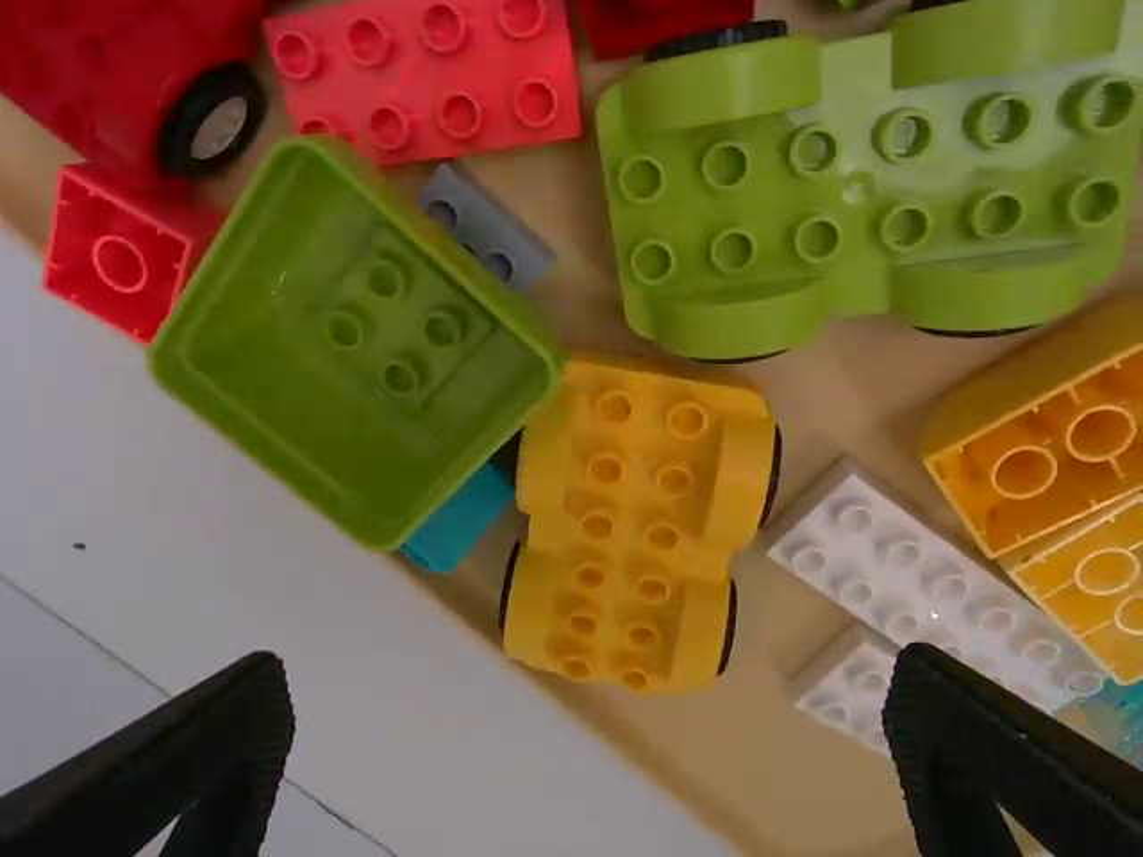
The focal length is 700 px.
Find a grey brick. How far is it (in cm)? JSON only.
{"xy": [486, 224], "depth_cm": 16.1}
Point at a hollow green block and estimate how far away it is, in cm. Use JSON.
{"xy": [342, 340], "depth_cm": 15.5}
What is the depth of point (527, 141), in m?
0.149
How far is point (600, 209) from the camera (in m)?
0.162
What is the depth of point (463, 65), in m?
0.143
